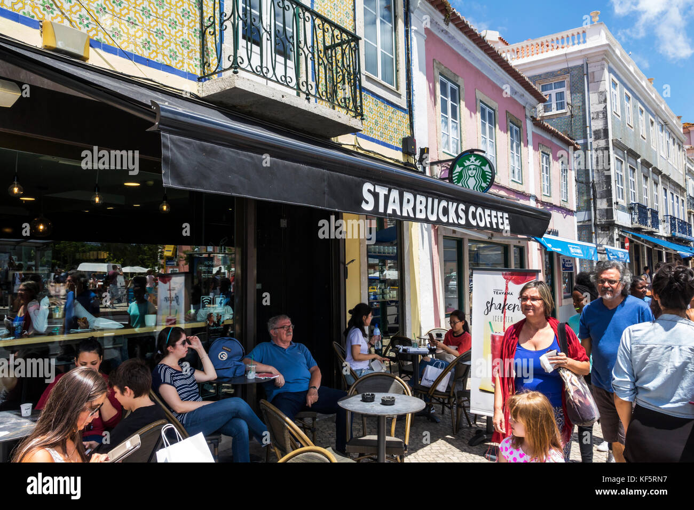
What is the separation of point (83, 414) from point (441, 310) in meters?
7.66

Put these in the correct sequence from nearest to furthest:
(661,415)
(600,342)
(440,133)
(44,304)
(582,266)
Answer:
(661,415) < (600,342) < (44,304) < (440,133) < (582,266)

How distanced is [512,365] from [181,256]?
397cm

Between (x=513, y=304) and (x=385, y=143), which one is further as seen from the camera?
(x=385, y=143)

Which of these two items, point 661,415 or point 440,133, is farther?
point 440,133

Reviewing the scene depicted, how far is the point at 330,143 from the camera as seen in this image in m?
6.40

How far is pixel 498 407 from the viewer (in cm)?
339

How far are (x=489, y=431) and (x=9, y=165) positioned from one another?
18.4 feet

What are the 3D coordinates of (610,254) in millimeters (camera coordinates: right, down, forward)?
(9450, -10, 17000)

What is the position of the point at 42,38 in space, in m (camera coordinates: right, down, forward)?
(-2.42, -1.73, 3.79)

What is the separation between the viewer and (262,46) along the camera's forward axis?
18.9 feet

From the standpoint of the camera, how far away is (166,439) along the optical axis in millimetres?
2824

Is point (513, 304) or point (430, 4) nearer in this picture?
point (513, 304)

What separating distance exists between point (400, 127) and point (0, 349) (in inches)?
257

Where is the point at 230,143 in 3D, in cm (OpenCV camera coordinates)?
(-71, -68, 288)

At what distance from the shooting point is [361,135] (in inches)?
288

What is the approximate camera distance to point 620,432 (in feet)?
13.2

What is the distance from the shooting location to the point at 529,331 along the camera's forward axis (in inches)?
137

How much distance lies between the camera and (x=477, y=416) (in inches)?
236

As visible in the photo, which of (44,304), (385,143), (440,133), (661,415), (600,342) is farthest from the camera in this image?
(440,133)

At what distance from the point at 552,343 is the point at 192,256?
415 centimetres

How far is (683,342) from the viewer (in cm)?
264

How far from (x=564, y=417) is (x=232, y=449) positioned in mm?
2573
